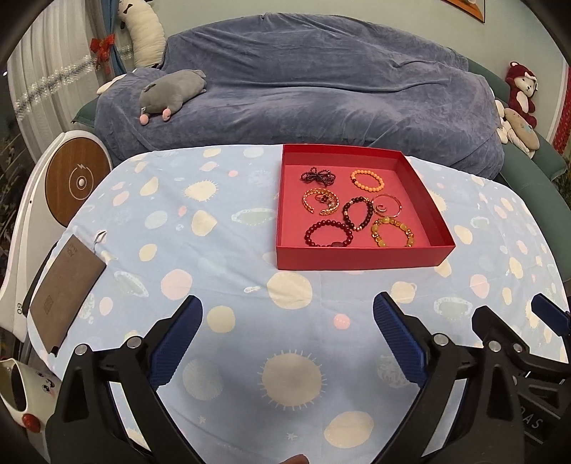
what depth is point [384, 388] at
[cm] 17.2
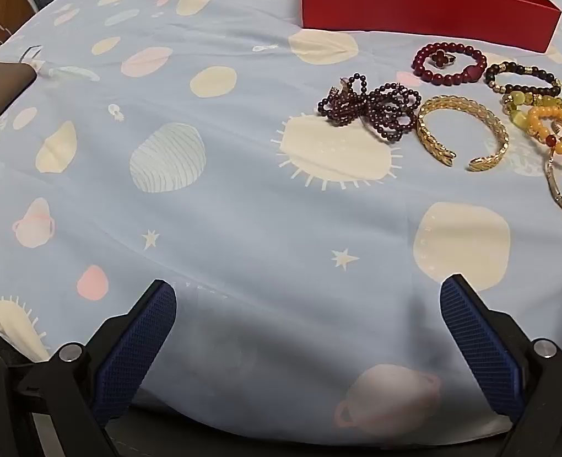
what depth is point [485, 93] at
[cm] 19.3
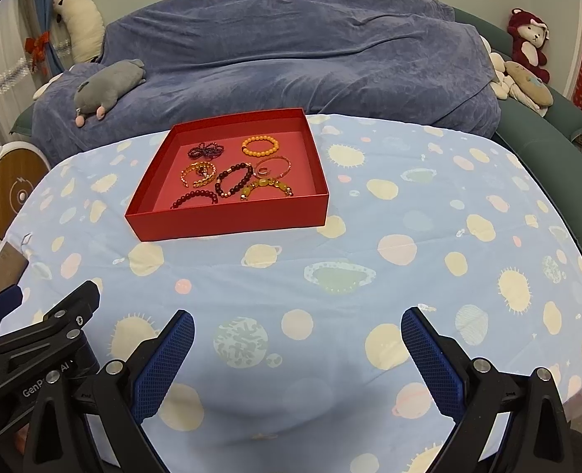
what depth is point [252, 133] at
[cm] 44.2
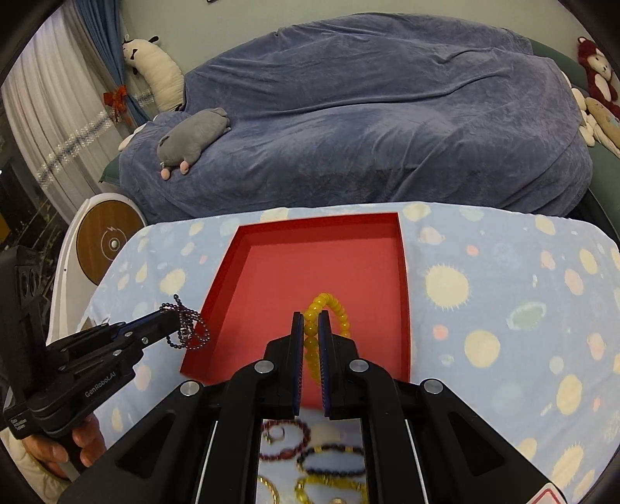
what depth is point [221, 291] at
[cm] 31.4
